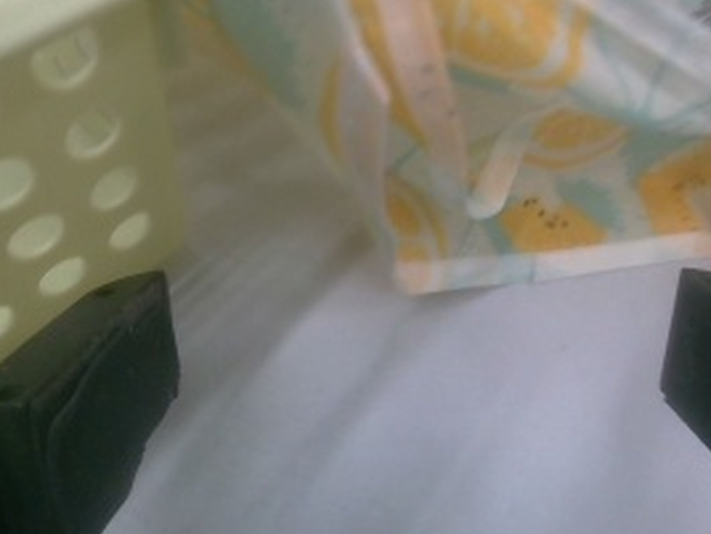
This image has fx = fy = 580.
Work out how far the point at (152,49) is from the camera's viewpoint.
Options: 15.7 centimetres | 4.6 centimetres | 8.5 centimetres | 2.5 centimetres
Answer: 8.5 centimetres
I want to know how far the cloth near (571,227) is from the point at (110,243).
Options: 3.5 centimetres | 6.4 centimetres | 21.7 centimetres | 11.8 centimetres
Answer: 11.8 centimetres
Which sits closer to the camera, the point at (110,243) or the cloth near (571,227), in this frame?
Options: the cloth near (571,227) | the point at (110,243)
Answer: the point at (110,243)
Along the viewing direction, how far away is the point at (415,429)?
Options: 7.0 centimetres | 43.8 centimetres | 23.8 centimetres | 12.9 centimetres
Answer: 12.9 centimetres
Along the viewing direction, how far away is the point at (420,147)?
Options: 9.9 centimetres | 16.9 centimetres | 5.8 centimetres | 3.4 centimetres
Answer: 9.9 centimetres
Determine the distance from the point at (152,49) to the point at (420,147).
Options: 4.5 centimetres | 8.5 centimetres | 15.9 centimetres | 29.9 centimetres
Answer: 4.5 centimetres
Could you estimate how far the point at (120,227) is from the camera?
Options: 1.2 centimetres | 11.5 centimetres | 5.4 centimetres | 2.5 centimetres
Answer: 11.5 centimetres
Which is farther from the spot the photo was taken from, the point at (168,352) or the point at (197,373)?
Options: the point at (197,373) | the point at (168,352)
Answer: the point at (197,373)
